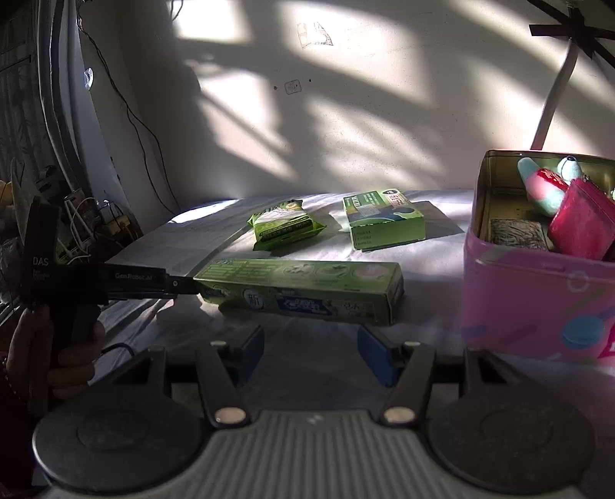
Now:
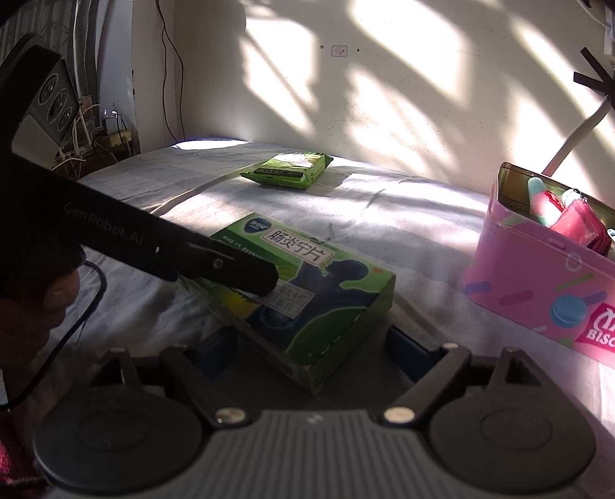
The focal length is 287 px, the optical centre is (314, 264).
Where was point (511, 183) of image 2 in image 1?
[501, 170]
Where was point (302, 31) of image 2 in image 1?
[252, 78]
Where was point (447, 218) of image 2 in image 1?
[439, 239]
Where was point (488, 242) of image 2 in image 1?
[472, 282]
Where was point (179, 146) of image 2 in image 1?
[175, 220]
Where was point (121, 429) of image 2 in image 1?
on the gripper
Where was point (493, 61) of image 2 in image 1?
[444, 45]
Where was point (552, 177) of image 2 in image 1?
[542, 148]
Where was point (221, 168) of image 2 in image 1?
[213, 239]
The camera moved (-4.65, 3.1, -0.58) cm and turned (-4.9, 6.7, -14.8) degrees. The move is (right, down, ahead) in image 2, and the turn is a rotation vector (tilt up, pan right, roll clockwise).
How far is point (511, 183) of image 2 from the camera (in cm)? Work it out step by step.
In image 1: (501, 170)
Lens distortion: too large to triangulate
Estimated depth ≈ 35.4 cm
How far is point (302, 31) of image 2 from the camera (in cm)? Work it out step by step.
In image 1: (252, 78)
Lens distortion: too large to triangulate
Estimated depth ≈ 42.9 cm
